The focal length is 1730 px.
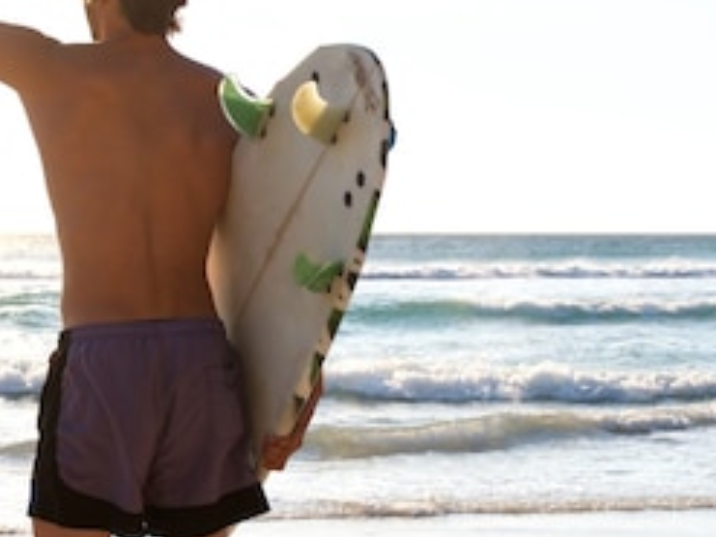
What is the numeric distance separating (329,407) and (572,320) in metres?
11.4

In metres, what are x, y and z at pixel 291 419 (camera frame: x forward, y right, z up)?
(3.25, -0.13, -0.28)

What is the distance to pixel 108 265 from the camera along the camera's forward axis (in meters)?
3.22

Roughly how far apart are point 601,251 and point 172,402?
175ft

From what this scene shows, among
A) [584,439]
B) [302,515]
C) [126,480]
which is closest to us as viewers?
[126,480]

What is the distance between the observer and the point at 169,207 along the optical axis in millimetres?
3225

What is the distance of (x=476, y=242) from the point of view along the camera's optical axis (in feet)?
209

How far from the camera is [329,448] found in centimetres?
1155

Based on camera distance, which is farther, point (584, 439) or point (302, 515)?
point (584, 439)

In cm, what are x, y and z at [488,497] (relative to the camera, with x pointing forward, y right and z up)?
(943, 71, -124)

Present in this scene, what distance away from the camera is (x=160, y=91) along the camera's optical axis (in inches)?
127

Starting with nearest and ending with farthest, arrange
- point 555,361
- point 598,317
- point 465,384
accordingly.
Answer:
point 465,384 < point 555,361 < point 598,317

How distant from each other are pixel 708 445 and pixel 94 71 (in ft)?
32.3

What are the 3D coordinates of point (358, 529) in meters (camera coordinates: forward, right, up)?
(8.29, 0.00, -1.25)

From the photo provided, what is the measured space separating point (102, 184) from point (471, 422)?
943 cm

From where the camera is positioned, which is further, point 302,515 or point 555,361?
point 555,361

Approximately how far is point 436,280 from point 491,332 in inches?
481

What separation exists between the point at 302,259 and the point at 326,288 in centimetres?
8

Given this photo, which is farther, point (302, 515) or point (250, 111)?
point (302, 515)

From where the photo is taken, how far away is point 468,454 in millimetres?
11572

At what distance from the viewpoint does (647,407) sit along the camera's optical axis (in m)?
14.7

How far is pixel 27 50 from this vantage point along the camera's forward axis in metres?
3.16

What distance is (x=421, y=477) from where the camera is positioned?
10.3 metres
